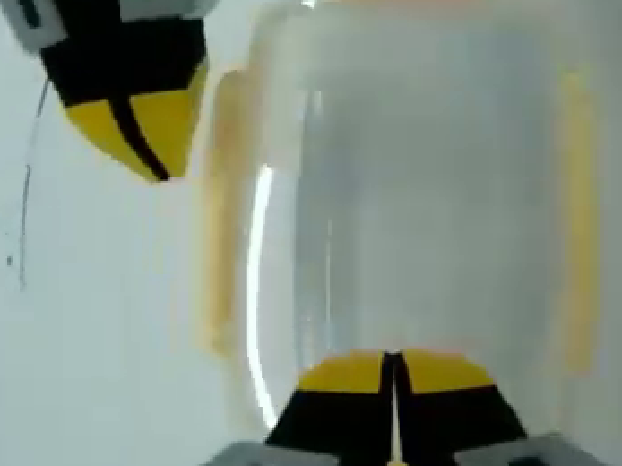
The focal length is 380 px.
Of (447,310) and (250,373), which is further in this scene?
(250,373)

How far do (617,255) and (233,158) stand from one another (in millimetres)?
244

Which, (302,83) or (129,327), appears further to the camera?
(129,327)

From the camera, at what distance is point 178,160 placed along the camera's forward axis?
0.436 ft

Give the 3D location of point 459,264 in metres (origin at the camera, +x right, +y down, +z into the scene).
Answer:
(0.080, 0.019, 0.196)

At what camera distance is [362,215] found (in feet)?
0.69

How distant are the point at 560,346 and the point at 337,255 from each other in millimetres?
141

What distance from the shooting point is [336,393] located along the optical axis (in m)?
0.09

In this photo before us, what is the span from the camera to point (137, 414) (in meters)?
0.26

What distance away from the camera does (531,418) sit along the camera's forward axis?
0.593ft

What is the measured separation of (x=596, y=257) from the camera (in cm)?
17.3

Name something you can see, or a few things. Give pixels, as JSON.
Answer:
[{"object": "clear storage box", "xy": [404, 178]}]

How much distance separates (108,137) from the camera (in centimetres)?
11.6

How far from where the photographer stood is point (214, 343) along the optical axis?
0.773ft

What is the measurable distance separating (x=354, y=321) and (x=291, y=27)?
0.19 metres

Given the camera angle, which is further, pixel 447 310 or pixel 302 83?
pixel 302 83

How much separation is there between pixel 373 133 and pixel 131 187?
17.9 cm

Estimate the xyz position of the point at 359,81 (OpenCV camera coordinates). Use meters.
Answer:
(0.027, -0.091, 0.215)
